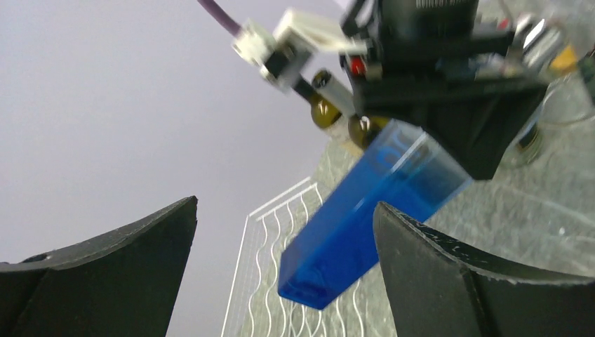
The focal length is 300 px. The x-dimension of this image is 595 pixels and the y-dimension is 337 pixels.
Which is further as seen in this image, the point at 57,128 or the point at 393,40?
the point at 57,128

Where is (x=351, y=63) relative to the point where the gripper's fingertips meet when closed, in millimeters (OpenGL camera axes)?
(39, 82, -32)

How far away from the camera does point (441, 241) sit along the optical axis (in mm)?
96

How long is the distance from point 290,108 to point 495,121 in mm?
667

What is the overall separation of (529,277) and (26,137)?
72.6 centimetres

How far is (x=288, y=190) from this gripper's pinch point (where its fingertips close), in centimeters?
67.2

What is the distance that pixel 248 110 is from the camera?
760 mm

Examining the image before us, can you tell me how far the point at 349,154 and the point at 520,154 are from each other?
0.393 meters

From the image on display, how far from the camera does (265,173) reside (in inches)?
31.03

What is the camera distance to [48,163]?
560 millimetres

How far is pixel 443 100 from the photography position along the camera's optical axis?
16.6 cm

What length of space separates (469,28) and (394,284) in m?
0.145

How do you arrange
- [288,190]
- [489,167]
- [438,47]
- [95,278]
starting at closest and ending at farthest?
1. [95,278]
2. [438,47]
3. [489,167]
4. [288,190]

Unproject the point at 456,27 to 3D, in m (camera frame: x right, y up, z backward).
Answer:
(0.088, 0.079, -0.165)

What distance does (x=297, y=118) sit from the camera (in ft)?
2.737

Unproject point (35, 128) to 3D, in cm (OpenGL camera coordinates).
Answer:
(-47.9, 7.6, -54.9)

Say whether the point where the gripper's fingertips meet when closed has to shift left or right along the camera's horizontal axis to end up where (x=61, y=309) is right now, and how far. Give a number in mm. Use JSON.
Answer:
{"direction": "left", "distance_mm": 42}

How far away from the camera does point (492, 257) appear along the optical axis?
8.4 centimetres

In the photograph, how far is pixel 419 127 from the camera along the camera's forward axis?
178mm

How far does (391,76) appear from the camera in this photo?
0.551 ft

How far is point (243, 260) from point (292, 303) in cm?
18.3

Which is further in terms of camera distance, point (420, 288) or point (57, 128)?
point (57, 128)

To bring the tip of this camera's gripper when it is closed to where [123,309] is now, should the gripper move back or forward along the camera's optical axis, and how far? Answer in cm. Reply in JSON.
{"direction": "back", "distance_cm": 6.5}

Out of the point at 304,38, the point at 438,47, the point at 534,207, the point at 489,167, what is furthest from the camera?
the point at 534,207

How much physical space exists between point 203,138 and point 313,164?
31.4 centimetres

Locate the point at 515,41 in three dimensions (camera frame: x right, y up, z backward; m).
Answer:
(0.122, 0.072, -0.166)

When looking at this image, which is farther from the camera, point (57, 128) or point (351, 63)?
point (57, 128)
